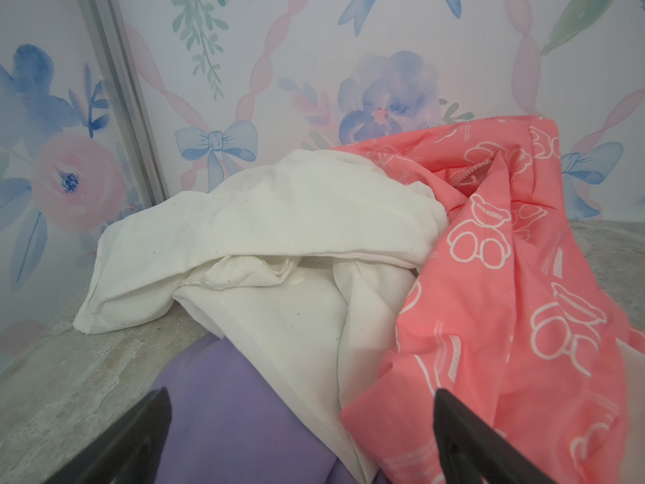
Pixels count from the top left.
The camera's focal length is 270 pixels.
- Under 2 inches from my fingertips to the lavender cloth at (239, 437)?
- no
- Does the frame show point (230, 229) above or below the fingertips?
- above
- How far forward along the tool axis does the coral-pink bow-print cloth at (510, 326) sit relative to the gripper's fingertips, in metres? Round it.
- 0.06 metres
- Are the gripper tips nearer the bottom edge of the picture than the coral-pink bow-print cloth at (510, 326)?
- yes
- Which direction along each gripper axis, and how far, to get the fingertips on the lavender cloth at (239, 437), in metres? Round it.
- left: 0.03 metres / down: 0.07 metres / forward: 0.03 metres
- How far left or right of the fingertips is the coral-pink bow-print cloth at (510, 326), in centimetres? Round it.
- right: 13 centimetres
